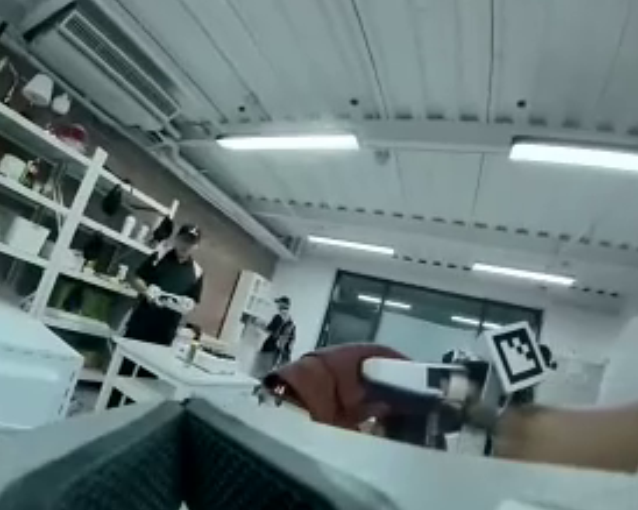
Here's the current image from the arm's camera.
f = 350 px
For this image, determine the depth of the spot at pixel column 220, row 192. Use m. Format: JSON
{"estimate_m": 3.963}

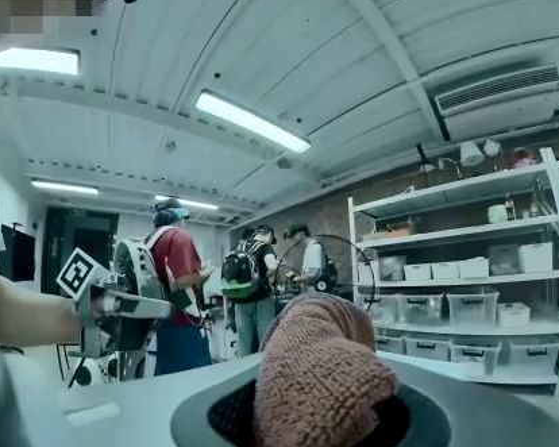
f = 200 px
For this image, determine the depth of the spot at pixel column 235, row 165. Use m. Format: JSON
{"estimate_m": 3.252}

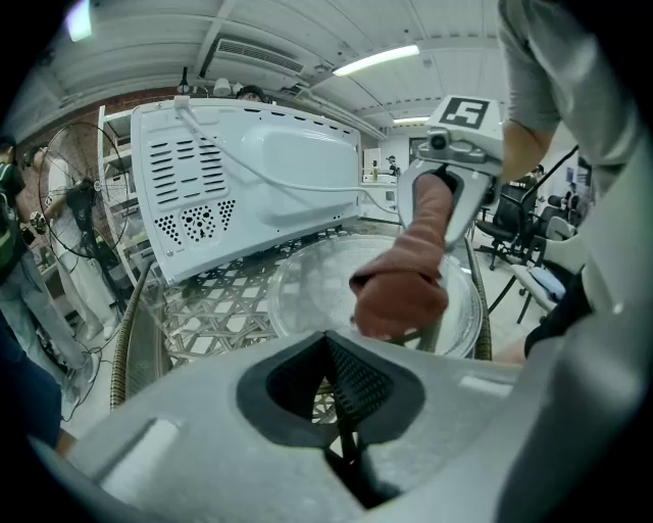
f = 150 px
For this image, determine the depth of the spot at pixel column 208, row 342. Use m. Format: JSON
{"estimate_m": 0.125}

